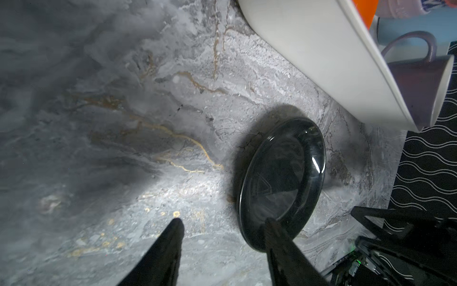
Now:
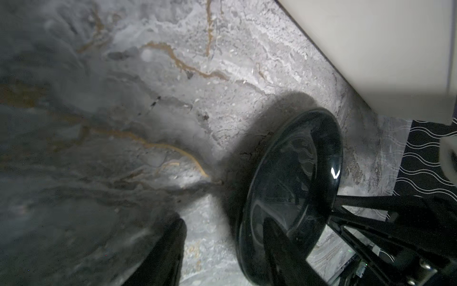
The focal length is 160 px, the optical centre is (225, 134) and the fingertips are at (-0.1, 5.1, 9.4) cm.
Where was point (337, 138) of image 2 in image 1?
[319, 141]
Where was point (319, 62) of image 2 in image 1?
[301, 79]
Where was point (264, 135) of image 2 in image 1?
[255, 135]
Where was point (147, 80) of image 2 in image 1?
[175, 94]
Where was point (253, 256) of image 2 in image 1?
[251, 227]
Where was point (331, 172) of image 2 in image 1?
[316, 169]
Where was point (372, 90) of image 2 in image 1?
[347, 102]
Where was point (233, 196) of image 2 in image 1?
[230, 178]
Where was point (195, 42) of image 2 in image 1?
[206, 69]
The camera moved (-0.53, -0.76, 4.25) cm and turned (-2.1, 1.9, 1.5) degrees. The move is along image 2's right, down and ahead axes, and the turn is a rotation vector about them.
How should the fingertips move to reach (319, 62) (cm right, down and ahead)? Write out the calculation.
Match in image 1: (301, 79)
Lens distortion: small
With the camera's turn undone = (301, 79) rotated by (2.1, -1.9, -1.5) degrees = (294, 71)
Shift in x = 294 - 319 = -25 px
Pixels from centre = 294 - 225 = 69 px
Depth = (focal length × move right - pixels from centre × move ahead) / shift = (160 × (-0.53) - 69 × 4.25) / (-25) = (-84.8 - 293.25) / (-25) = -378.05 / (-25) = 15.1 cm
Right of the camera ≈ 9.0 cm
Down from the camera ≈ -6.4 cm
Offset = (right, down, depth) - fingertips = (9.0, -6.4, 15.1) - (-0.1, 5.1, 9.4) = (9.1, -11.5, 5.7) cm
Would closing now pinch that exact spot? no
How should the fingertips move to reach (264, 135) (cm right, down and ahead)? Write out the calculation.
Match in image 1: (255, 135)
Lens distortion: small
With the camera's turn undone = (255, 135) rotated by (2.1, -1.9, -1.5) degrees = (249, 128)
Shift in x = 249 - 264 = -15 px
Pixels from centre = 249 - 225 = 24 px
Depth = (focal length × move right - pixels from centre × move ahead) / shift = (160 × (-0.53) - 24 × 4.25) / (-15) = (-84.8 - 102) / (-15) = -186.8 / (-15) = 12.5 cm
Right of the camera = (x - centre x) × depth / focal length = (264 - 225) × 12.5 / 160 = 3.0 cm
Down from the camera = (y - centre y) × depth / focal length = (135 - 134) × 12.5 / 160 = 0.1 cm
Offset = (right, down, depth) - fingertips = (3.0, 0.1, 12.5) - (-0.1, 5.1, 9.4) = (3.1, -5.0, 3.1) cm
Would closing now pinch that exact spot? no
